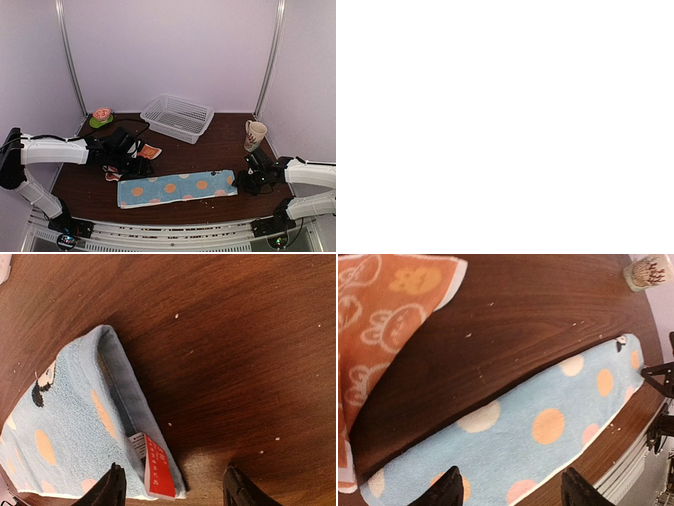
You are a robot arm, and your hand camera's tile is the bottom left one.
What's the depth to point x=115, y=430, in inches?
3.6 in

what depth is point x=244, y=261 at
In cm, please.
7.2 cm

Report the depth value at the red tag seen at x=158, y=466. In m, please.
0.083 m

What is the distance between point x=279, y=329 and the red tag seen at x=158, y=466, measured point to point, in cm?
9.1 cm

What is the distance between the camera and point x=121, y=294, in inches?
3.9 in

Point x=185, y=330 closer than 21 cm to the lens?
yes

